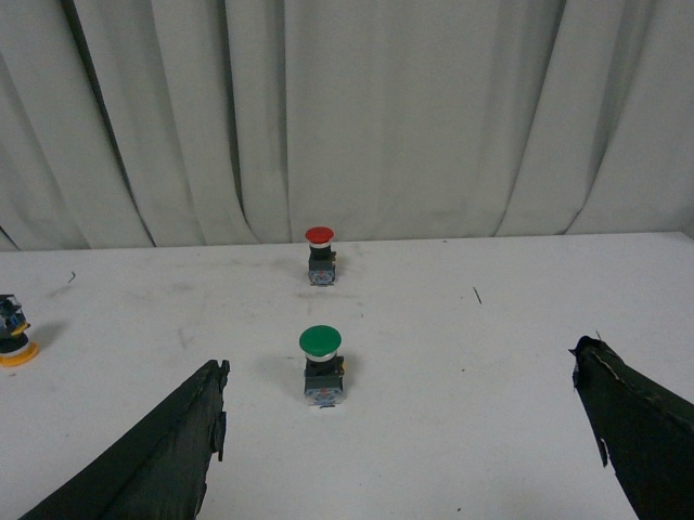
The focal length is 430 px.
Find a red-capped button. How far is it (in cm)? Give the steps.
Location: (317, 235)
Edges: (305, 235), (333, 235)
Apparent size = 333 - 305 = 28 px
Physical size ~ 3.8 cm
Distance from the camera = focal length * physical size / apparent size = 430 * 3.8 / 28 = 58.4 cm
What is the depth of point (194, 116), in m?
0.57
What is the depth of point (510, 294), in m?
0.58
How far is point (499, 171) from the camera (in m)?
0.64
